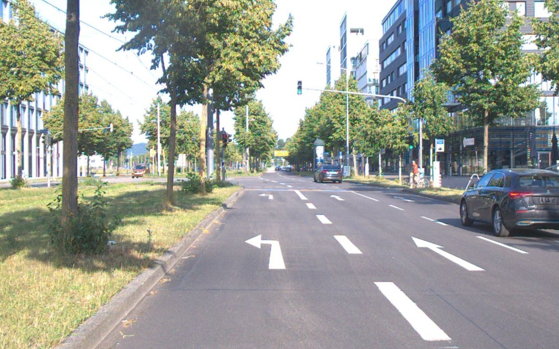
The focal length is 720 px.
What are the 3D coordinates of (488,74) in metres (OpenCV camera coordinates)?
(8.63, -3.94, 29.56)

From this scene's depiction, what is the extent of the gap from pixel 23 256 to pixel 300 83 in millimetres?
34409

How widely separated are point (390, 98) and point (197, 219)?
2972 centimetres

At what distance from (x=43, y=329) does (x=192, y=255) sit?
6.07 metres

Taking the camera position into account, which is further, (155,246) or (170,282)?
(155,246)

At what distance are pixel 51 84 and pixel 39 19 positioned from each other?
3.73 m

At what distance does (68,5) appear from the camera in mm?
10280

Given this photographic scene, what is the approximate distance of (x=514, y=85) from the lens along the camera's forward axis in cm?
2890

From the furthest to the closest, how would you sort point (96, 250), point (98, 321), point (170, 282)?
point (96, 250) → point (170, 282) → point (98, 321)

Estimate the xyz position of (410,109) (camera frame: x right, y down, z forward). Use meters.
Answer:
(7.43, -3.50, 40.71)

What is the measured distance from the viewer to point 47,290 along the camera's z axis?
764 cm

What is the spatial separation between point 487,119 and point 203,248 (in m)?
21.7

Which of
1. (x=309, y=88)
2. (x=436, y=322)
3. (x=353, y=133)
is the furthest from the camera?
(x=353, y=133)

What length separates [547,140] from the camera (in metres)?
75.0

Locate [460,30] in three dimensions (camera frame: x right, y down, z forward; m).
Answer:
(7.45, -5.66, 29.58)

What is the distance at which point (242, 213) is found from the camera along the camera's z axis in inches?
848

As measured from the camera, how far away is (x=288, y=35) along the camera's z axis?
30.7 metres

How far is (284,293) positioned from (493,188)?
9.20m

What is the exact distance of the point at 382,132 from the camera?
58082 mm

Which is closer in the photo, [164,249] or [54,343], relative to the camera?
[54,343]

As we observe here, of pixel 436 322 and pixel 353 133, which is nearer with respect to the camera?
pixel 436 322

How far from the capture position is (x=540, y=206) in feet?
48.0

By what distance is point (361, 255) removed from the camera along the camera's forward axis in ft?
39.9
